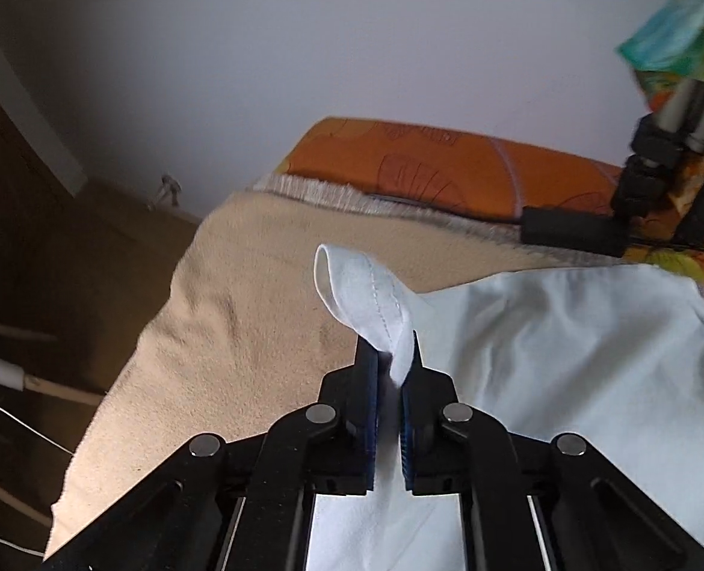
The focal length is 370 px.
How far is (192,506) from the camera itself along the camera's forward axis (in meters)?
0.06

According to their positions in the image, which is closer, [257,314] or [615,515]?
[615,515]

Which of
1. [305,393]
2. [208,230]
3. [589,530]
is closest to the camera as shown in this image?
[589,530]

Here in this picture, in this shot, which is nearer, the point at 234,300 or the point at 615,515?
the point at 615,515

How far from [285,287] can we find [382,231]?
6.4cm

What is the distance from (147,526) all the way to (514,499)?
0.225ft

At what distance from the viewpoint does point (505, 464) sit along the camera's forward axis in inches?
2.53

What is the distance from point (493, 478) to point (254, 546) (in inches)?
1.76

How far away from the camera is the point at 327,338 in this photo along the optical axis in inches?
7.47

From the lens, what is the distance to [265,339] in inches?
7.96

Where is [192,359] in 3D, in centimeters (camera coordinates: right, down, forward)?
(-9.8, 4.6, 21.2)

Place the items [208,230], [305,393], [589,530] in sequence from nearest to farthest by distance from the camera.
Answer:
[589,530] < [305,393] < [208,230]

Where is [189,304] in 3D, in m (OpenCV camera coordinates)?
(-0.109, 0.014, 0.235)

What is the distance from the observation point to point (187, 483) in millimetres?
62

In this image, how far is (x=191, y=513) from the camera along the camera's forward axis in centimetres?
5.6

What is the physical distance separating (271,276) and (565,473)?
0.19 meters

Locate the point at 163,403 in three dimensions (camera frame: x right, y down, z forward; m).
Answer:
(-0.118, 0.074, 0.203)

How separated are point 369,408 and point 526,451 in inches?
1.53

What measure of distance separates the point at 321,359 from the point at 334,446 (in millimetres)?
109

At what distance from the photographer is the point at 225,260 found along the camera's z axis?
0.796 ft

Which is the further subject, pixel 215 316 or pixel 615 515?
pixel 215 316

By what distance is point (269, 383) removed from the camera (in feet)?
0.62

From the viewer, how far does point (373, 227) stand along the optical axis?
21.4cm
